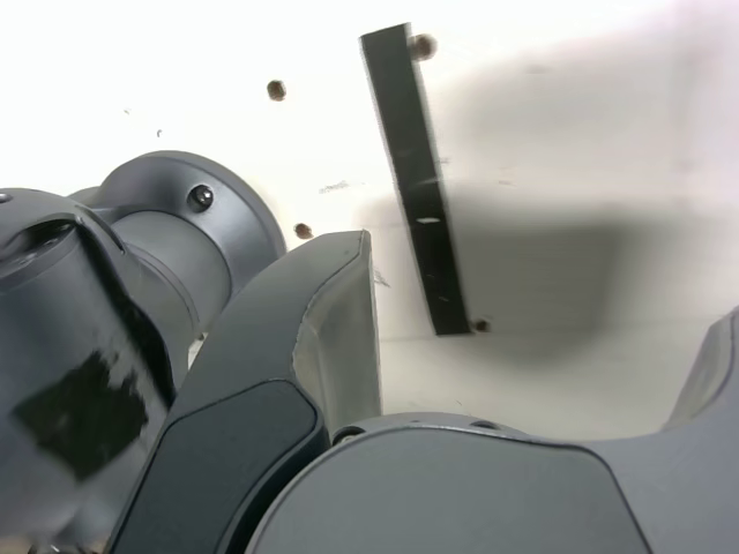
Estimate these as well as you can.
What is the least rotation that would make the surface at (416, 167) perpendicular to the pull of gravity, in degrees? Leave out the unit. 1
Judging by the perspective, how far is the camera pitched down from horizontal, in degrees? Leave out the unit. 55
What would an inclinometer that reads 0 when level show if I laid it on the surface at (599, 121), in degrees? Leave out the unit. 0
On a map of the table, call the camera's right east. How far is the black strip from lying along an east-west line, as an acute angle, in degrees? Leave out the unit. 74
